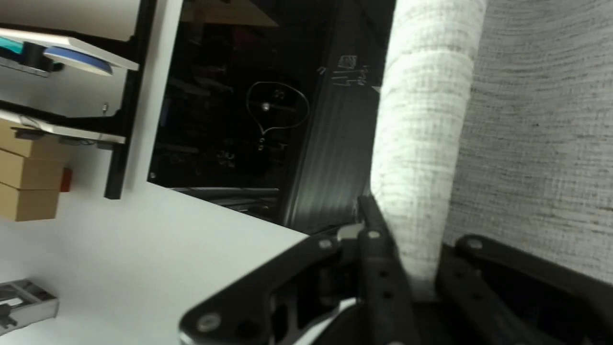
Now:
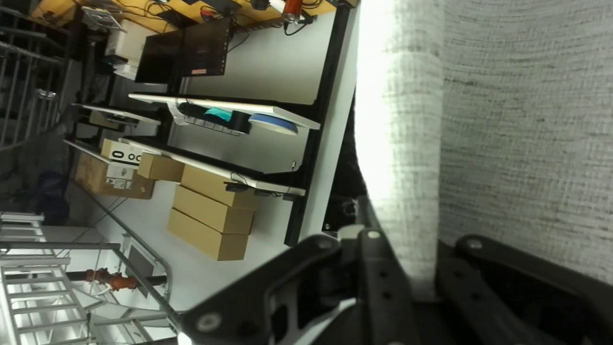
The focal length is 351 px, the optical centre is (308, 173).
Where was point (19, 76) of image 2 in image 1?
out of view
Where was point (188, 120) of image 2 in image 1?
out of view
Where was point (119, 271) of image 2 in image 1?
out of view
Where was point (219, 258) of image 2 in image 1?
[18, 218]
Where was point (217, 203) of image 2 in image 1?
[8, 154]
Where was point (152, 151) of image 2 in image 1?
out of view
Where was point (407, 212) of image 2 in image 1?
moved
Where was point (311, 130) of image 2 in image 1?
[129, 71]
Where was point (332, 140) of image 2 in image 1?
[155, 83]
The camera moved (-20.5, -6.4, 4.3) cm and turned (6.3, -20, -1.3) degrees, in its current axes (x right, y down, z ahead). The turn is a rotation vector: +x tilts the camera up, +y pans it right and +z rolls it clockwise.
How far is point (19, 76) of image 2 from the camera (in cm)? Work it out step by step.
In image 1: out of view, so can't triangulate
Estimated depth ≈ 311.8 cm
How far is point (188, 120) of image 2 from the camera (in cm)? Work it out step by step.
In image 1: out of view, so can't triangulate
Estimated depth ≈ 195.2 cm
